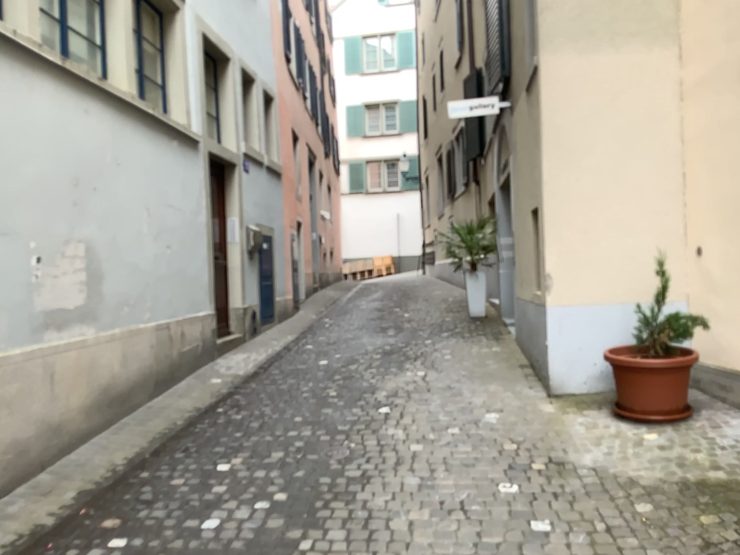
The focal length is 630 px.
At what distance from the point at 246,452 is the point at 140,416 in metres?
1.24

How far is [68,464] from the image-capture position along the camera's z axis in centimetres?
383

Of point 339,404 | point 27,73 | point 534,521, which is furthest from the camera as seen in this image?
point 339,404

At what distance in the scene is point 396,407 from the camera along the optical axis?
4815 millimetres

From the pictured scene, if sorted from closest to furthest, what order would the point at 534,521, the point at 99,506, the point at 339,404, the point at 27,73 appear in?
1. the point at 534,521
2. the point at 99,506
3. the point at 27,73
4. the point at 339,404

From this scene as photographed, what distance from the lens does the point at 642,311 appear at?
447 centimetres

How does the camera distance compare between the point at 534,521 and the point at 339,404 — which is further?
the point at 339,404

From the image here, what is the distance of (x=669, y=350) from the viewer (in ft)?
14.0

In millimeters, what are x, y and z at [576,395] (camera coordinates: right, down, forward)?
(1572, 899, 4782)

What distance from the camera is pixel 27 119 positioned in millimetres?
3761

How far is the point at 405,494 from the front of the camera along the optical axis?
3293 millimetres

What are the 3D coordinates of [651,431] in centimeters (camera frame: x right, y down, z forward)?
(178, 98, 398)

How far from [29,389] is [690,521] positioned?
11.8 feet

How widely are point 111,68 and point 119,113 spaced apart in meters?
0.33

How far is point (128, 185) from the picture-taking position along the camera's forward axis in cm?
494

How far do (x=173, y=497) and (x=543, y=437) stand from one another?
227 cm

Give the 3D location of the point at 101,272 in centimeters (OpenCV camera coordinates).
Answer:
(-193, -4, 450)

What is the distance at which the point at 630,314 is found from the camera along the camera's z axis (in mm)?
4742

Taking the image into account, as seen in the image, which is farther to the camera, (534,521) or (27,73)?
(27,73)

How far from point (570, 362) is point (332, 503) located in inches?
91.6

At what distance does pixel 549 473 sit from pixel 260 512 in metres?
1.57

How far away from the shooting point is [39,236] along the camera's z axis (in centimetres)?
380
